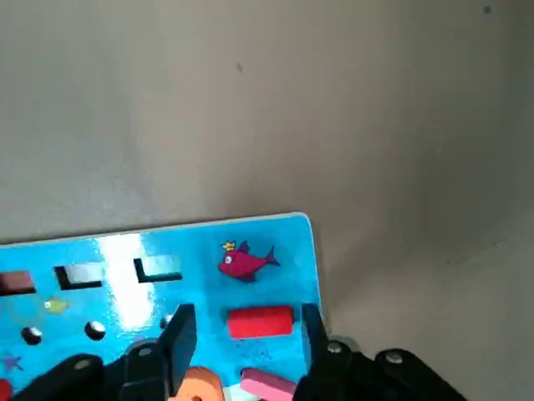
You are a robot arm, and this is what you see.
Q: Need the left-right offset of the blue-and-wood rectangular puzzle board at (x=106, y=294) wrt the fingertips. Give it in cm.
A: Left by 8cm.
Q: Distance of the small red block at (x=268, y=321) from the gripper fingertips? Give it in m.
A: 0.01m.
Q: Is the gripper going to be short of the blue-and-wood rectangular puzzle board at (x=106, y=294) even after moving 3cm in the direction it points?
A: No.
